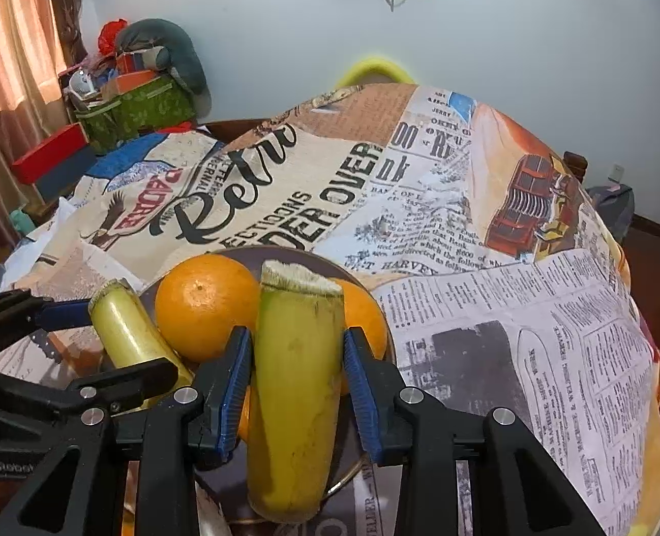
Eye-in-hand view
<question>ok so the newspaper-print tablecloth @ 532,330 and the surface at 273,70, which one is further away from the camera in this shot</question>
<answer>Of the newspaper-print tablecloth @ 532,330 and the surface at 273,70, the one with the larger depth is the surface at 273,70.</answer>
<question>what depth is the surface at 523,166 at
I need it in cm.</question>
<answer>The range from the camera to the surface at 523,166 is 36.6 cm.</answer>
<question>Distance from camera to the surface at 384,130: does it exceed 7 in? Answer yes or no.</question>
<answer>Yes.</answer>
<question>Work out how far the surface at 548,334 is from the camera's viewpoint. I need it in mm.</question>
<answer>The range from the camera to the surface at 548,334 is 185 mm.</answer>
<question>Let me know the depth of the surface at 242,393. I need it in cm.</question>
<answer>From the lens, the surface at 242,393 is about 9.1 cm away.</answer>
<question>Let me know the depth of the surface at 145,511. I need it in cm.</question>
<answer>Relative to the camera, the surface at 145,511 sits at a depth of 3.8 cm.</answer>
